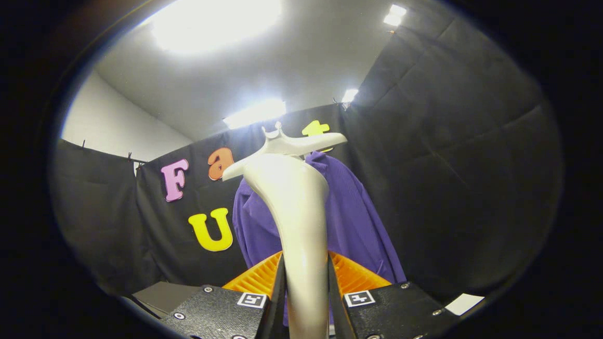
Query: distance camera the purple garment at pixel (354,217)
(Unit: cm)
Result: The camera is 36.6 centimeters from the purple garment at pixel (354,217).
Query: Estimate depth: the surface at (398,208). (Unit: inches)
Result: 32.2 inches or so.
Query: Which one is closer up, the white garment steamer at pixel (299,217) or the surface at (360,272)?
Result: The surface at (360,272), it seems.
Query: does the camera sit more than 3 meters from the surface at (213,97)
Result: no
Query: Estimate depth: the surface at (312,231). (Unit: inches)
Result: It's about 4.4 inches away.
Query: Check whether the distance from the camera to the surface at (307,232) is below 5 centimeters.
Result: no
